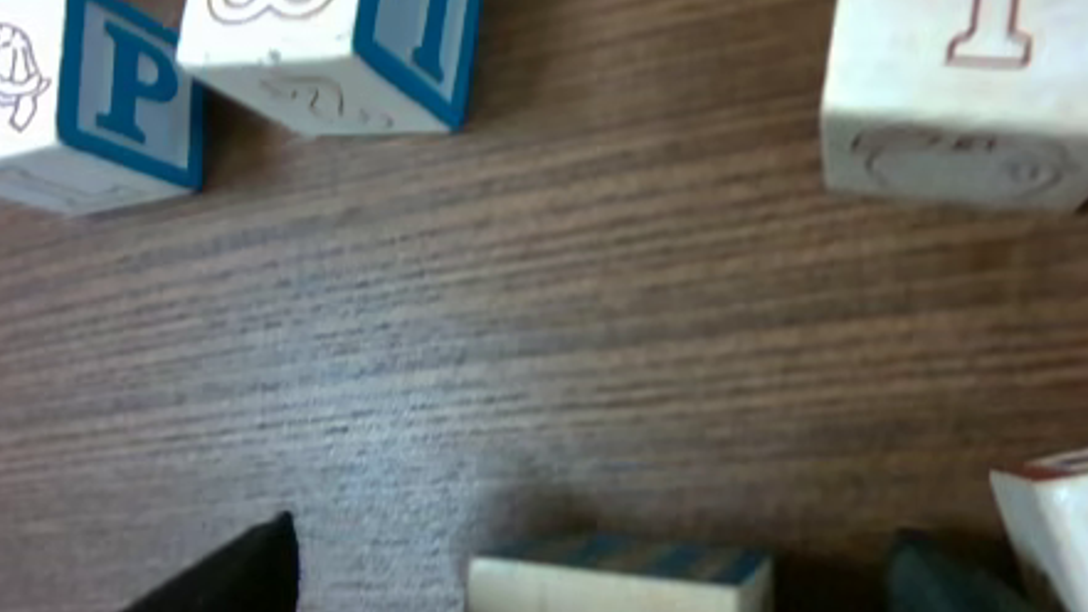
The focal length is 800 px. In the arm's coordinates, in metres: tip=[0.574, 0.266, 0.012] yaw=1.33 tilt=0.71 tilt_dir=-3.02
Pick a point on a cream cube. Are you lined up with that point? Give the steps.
Cream cube: at (1000, 23)
Spot straight below the gripper: (587, 566)
Offset right in the image ≈ 0.049 m
Offset up in the image ≈ 0.058 m
Image right, in the arm's axes = (cos(yaw), sin(yaw)) = (cos(1.33), sin(1.33)) = (0.238, 0.971)
Image up, in the arm's axes = (-sin(yaw), cos(yaw)) = (-0.971, 0.238)
Move = offset right × image right + offset up × image up = 0.049 × (0.238, 0.971) + 0.058 × (-0.971, 0.238) = (-0.045, 0.061) m
Target = tip + move = (0.574, 0.266) + (-0.045, 0.061) = (0.529, 0.327) m
Length of the move = √((-0.045)² + 0.061²) = 0.076 m
Lined up (within 0.02 m)? 0.076 ≥ 0.02, so no
